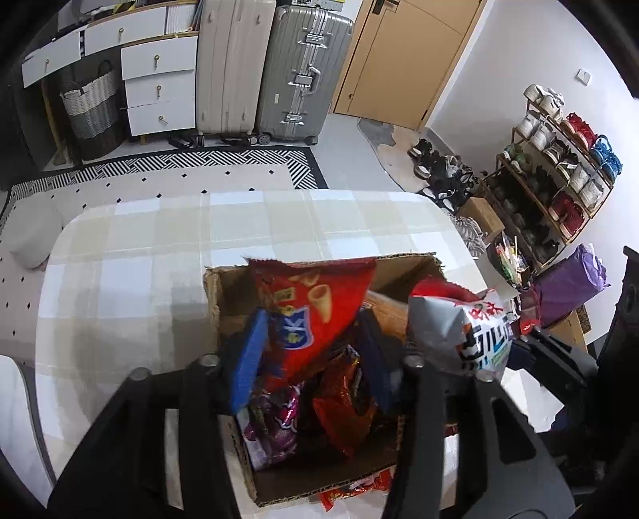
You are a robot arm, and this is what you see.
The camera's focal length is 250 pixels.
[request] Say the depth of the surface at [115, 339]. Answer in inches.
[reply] The z-distance from the camera to the surface at [115, 339] is 7.6 inches.
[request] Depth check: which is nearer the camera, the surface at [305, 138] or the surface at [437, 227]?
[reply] Looking at the surface at [305, 138] and the surface at [437, 227], what sits nearer the lens is the surface at [437, 227].
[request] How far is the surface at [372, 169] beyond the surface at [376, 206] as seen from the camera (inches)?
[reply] The front-to-back separation from the surface at [376, 206] back to the surface at [372, 169] is 44.5 inches.
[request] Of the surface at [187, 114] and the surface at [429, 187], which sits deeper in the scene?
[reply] Of the surface at [187, 114] and the surface at [429, 187], the one with the larger depth is the surface at [429, 187].
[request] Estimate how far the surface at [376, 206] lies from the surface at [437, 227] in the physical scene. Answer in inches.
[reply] A string stretched from the surface at [437, 227] to the surface at [376, 206] would measure 5.1 inches.
